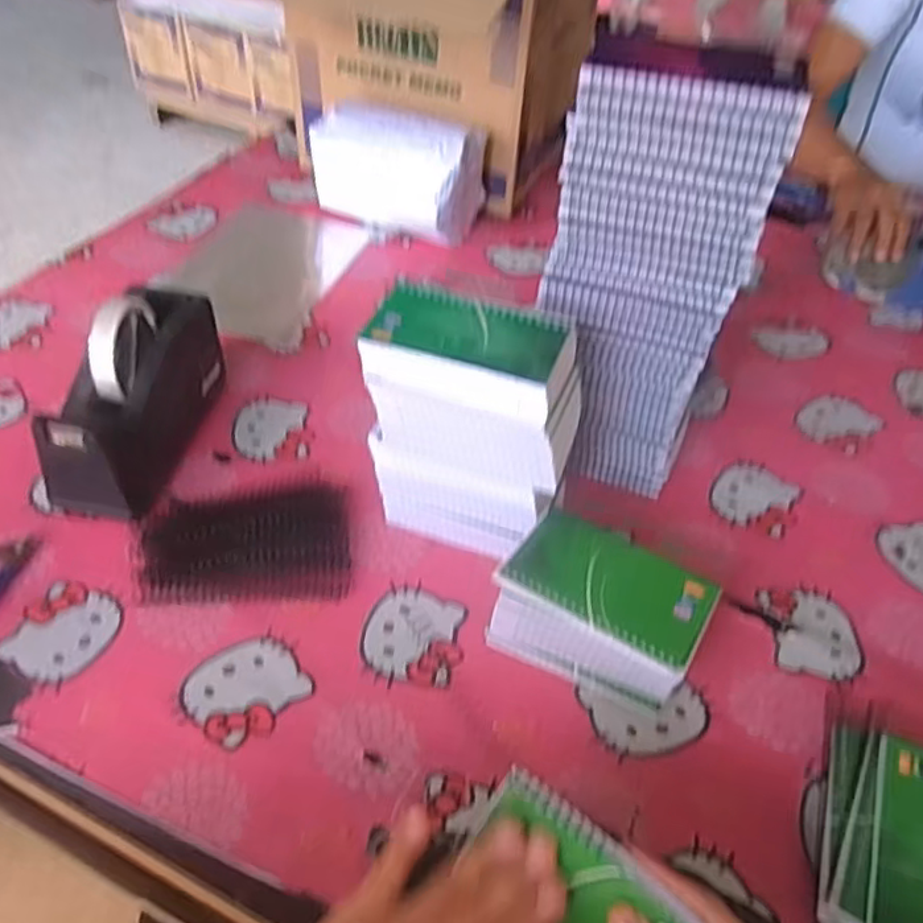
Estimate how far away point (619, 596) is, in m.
0.501
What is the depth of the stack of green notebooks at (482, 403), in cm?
58.6
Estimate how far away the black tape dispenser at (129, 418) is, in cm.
63.8
